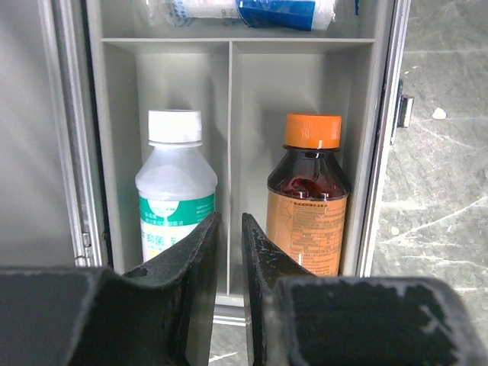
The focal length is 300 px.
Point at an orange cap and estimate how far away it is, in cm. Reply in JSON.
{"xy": [313, 132], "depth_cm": 14.5}
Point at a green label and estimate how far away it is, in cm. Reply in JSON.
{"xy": [195, 211], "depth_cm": 16.1}
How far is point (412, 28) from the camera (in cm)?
22.8
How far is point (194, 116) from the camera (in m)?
0.157
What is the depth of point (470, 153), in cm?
24.7
